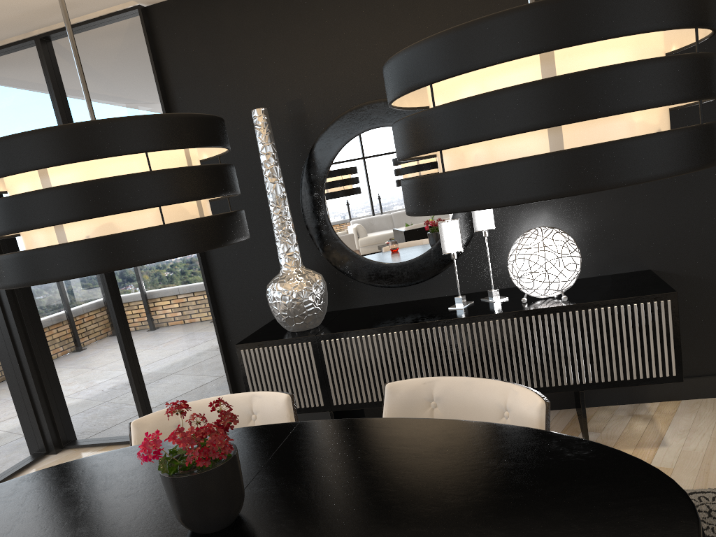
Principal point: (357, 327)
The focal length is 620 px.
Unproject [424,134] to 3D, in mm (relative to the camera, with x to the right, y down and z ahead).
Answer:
(104, -303, 968)

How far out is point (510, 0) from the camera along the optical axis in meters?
3.19

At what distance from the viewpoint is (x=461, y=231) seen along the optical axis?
3.53 metres

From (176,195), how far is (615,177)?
758 mm

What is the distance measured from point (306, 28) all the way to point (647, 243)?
222cm

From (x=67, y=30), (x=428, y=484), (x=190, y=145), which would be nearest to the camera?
(x=190, y=145)

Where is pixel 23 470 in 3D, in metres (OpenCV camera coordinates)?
(-2.35, 1.00, 4.33)

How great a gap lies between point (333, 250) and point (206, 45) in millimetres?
1404

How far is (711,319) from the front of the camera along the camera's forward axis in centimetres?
336

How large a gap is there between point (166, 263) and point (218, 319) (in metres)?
0.50

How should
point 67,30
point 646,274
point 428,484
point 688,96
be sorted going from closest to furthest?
point 688,96, point 67,30, point 428,484, point 646,274

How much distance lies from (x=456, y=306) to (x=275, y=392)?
1.36 meters

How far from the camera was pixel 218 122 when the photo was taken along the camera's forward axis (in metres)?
1.27

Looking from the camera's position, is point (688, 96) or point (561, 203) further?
point (561, 203)

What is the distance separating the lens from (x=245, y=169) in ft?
12.3

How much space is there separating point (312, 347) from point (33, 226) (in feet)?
7.42

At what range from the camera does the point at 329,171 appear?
3.63 m

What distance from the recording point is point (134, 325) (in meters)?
4.23

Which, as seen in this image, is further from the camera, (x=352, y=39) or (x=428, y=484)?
(x=352, y=39)

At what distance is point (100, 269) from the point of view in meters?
1.11

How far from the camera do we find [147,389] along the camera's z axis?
14.2 feet

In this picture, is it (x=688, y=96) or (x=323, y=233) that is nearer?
(x=688, y=96)

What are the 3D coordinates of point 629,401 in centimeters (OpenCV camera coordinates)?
(156, 43, 355)
